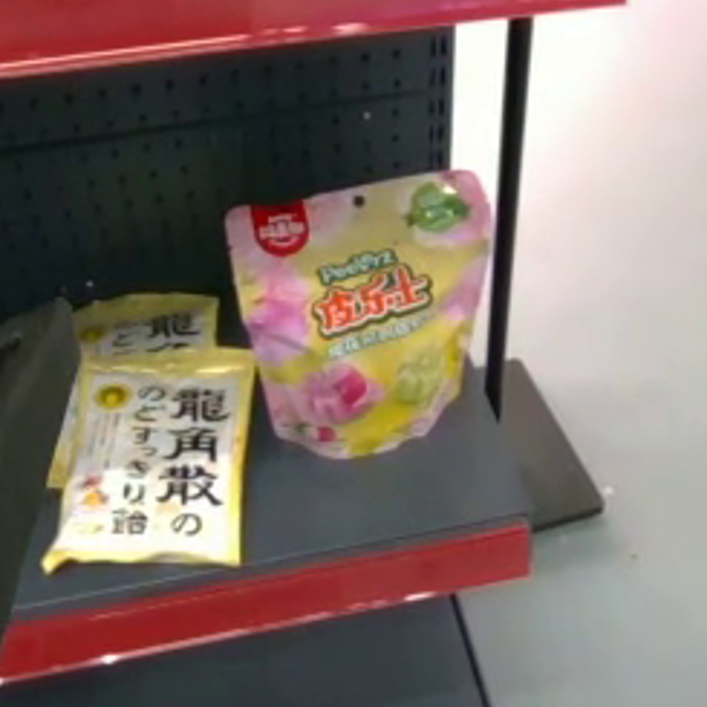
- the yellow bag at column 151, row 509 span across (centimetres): 11.9
